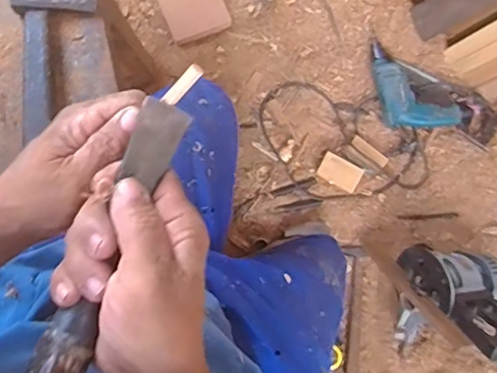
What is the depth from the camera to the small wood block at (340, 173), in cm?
128.0
